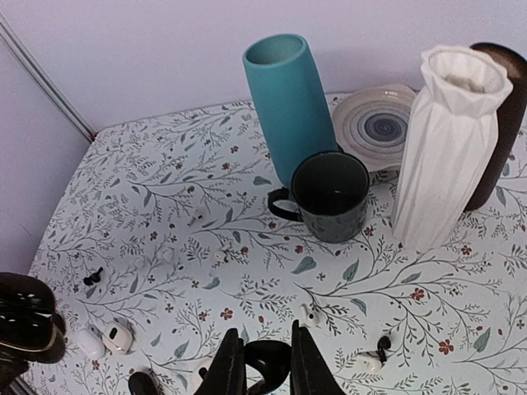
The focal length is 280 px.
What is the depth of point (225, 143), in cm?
52.9
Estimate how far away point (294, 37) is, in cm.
26.9
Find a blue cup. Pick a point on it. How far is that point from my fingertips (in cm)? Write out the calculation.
Where the fingertips would meet: at (268, 339), depth ≈ 9.3 cm
Blue cup: at (291, 106), depth ≈ 28.3 cm
Forward = object depth − fingertip depth = 28.3 − 9.3 = 19.0 cm
Right of the fingertips ≈ 2.7 cm
Down from the fingertips ≈ -14.6 cm
Total distance = √(forward² + right² + down²) = √(19.0² + 2.7² + (-14.6)²) = 24.1 cm
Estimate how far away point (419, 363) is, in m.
0.24
